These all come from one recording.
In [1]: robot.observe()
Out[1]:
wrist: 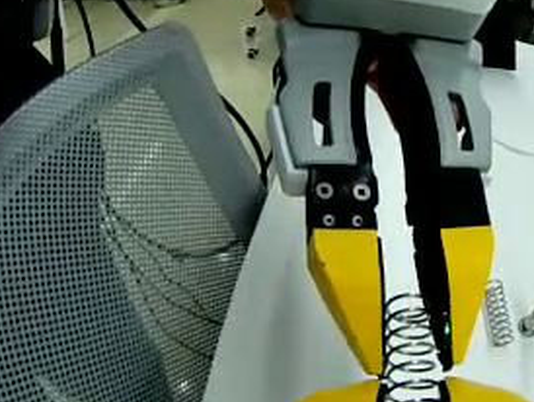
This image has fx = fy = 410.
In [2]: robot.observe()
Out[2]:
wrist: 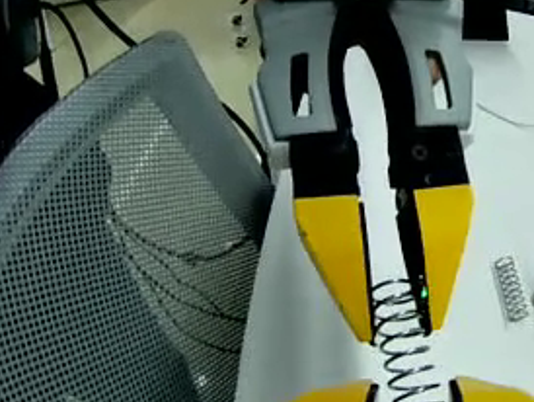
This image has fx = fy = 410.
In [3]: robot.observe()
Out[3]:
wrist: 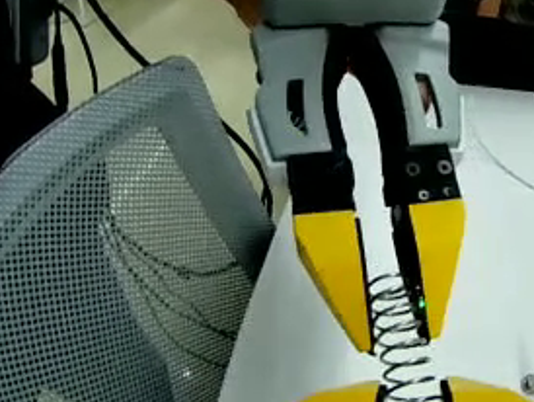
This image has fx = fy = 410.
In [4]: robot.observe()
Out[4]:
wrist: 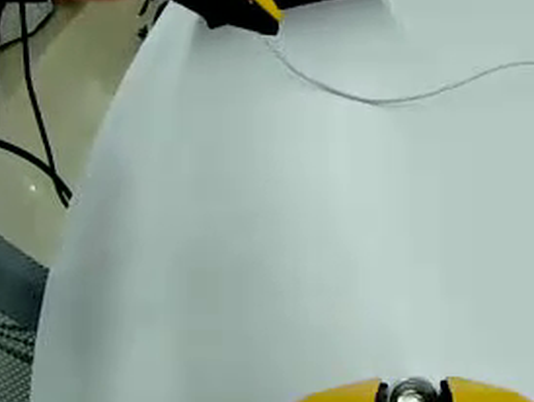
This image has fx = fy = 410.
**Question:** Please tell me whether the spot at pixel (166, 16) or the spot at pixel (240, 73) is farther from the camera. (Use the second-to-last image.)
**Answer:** From the camera's viewpoint, the farther of the spot at pixel (166, 16) and the spot at pixel (240, 73) is the spot at pixel (166, 16).

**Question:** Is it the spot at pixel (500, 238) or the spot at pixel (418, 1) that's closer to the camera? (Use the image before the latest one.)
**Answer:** Comparing the spot at pixel (500, 238) with the spot at pixel (418, 1), the nearer to the camera is the spot at pixel (418, 1).

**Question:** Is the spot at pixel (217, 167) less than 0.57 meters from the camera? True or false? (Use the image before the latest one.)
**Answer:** true

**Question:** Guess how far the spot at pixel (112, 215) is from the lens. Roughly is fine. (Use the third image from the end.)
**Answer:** The camera depth at the spot at pixel (112, 215) is 0.25 meters.

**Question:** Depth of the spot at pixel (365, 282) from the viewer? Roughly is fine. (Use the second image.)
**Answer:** The depth of the spot at pixel (365, 282) is 0.13 meters.

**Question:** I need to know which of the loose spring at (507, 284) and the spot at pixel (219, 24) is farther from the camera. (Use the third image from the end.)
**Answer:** Ranking the loose spring at (507, 284) and the spot at pixel (219, 24) by depth, the farther comes out as the spot at pixel (219, 24).

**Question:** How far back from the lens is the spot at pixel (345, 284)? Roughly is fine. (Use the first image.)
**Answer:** The spot at pixel (345, 284) is at a depth of 0.12 meters.

